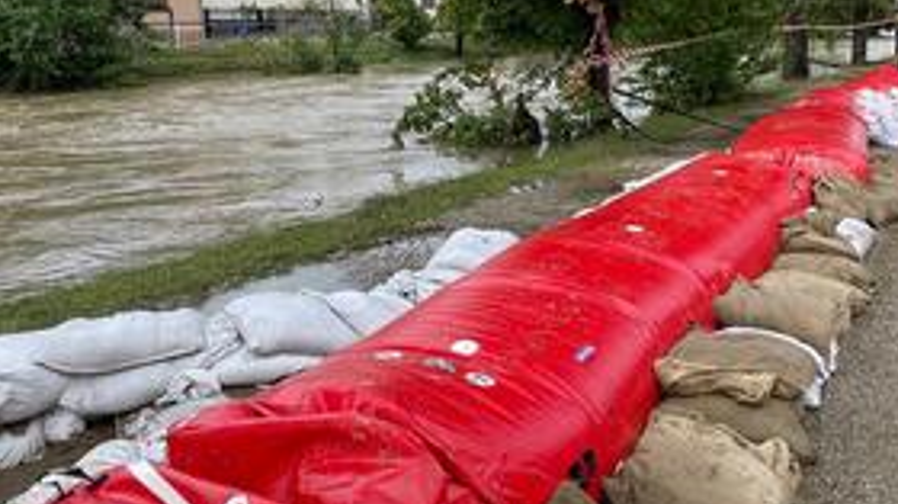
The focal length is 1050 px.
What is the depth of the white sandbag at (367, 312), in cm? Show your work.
Opposite edges: (329, 305), (410, 304)
Physical size ≈ 32.9 cm
Apparent size = √((410 - 329)² + (305 - 304)²) = 81 px
Depth = focal length × physical size / apparent size = 1050 × 32.9 / 81 = 426.5 cm
